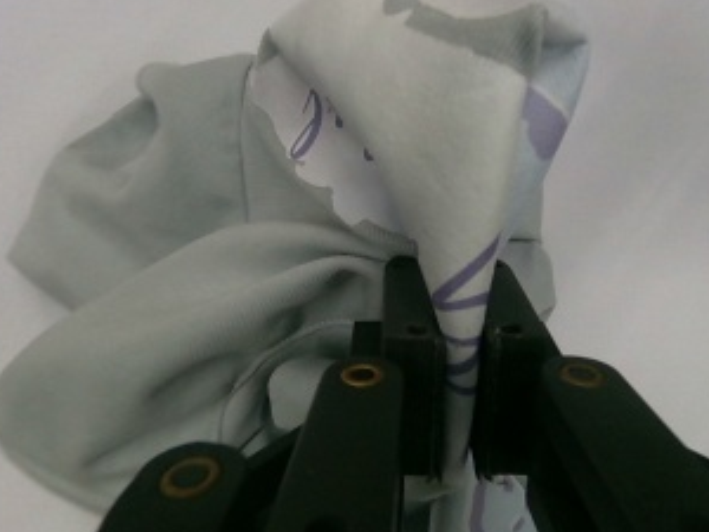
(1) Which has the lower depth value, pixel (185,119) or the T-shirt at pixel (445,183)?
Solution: the T-shirt at pixel (445,183)
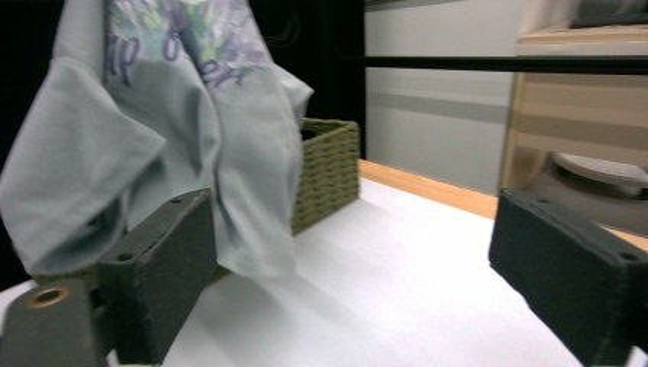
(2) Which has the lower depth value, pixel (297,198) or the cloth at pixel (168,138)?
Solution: the cloth at pixel (168,138)
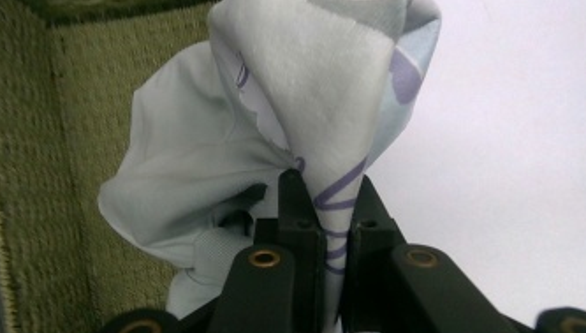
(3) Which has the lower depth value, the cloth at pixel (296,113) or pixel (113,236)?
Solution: the cloth at pixel (296,113)
